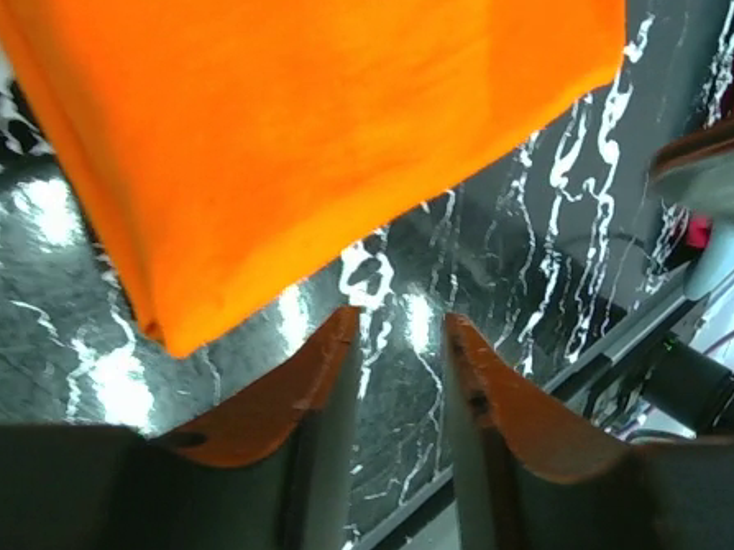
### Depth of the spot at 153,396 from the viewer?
about 0.21 meters

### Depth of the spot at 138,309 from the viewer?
about 0.17 meters

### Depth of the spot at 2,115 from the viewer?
about 0.14 meters

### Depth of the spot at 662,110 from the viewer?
about 0.36 meters

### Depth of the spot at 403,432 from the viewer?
about 0.33 meters

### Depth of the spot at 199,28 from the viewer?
about 0.14 meters

